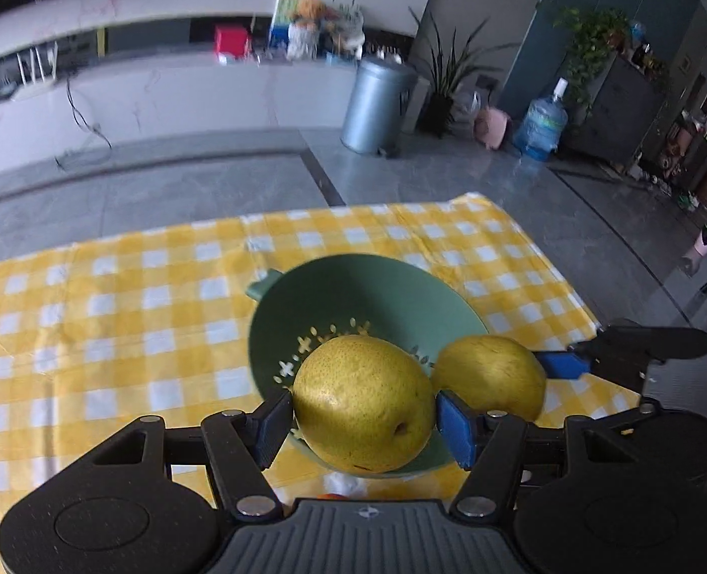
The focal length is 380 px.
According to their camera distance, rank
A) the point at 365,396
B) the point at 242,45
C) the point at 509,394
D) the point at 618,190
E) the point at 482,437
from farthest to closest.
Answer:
the point at 618,190
the point at 242,45
the point at 509,394
the point at 365,396
the point at 482,437

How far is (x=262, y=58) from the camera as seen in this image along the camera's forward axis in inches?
53.03

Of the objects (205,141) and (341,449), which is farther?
(205,141)

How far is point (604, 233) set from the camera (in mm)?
1731

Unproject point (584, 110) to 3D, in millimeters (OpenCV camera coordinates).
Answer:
(1598, -1274, 2060)

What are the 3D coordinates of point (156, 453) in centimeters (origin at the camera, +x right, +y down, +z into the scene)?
(-4.6, 3.8, 7.2)

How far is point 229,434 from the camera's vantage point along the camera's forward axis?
88 millimetres

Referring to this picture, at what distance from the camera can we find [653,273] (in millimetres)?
1632

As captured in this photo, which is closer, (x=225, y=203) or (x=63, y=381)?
(x=63, y=381)

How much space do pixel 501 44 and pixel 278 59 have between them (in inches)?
54.93

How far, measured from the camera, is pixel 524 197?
1.69 meters

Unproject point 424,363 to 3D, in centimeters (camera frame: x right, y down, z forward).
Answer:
(6.9, 7.4, 35.8)

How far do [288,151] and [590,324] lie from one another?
4.216 feet

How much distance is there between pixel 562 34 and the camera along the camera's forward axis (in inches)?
71.00

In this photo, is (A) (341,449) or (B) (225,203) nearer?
(A) (341,449)

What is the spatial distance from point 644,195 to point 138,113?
398.6 centimetres

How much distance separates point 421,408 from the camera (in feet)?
0.44

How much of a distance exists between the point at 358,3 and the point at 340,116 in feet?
2.00

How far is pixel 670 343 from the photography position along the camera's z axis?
156mm

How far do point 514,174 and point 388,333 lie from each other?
1.84 m

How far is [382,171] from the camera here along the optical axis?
4.881 ft

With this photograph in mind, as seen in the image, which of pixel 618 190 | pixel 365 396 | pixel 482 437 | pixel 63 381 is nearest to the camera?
pixel 482 437

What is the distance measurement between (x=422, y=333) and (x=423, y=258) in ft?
0.50
